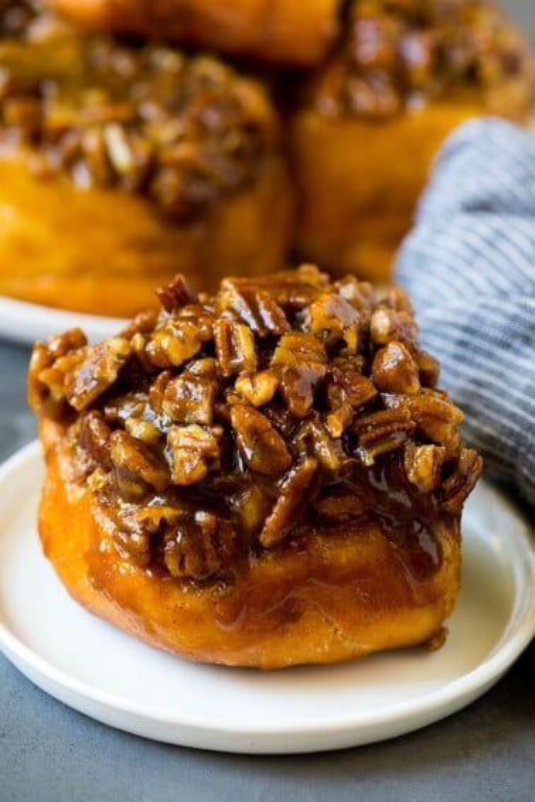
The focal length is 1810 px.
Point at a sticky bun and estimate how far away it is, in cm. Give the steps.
Position in the image: (258, 474)
Opposite edges: (41, 427), (457, 512)
Apparent size = √((457 - 41)² + (512 - 427)²) = 425 px
Actual size ≈ 8.8 cm
Depth = focal length × actual size / apparent size = 1810 × 8.8 / 425 = 37.5 cm
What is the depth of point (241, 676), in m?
0.379
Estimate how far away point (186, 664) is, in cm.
38.2
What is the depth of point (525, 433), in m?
0.422
